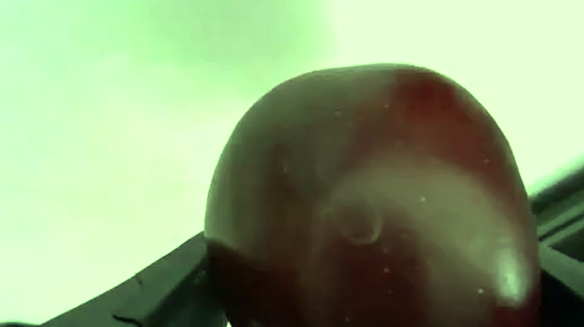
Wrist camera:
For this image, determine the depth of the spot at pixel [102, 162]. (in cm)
roughly 17 cm
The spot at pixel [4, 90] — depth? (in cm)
roughly 15 cm
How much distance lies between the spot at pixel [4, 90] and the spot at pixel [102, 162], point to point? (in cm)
roughly 4 cm
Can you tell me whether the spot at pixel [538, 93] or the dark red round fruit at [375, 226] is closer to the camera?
the dark red round fruit at [375, 226]
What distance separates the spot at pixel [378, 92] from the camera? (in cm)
roughly 7 cm
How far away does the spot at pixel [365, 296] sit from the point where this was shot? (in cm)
roughly 6 cm
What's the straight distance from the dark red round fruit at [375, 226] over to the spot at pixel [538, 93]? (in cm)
roughly 17 cm
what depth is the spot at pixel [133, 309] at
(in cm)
roughly 6 cm
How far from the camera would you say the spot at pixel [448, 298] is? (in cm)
roughly 6 cm
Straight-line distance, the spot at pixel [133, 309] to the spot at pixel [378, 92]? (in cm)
roughly 5 cm
